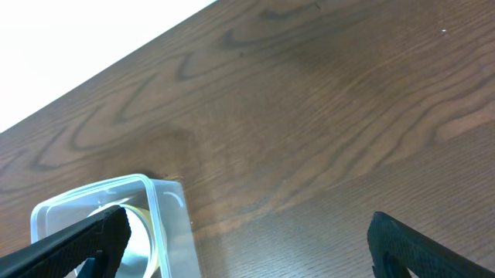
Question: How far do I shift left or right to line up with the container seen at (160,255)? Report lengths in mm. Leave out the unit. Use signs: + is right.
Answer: -92

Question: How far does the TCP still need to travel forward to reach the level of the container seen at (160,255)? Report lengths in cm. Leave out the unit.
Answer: 11.9

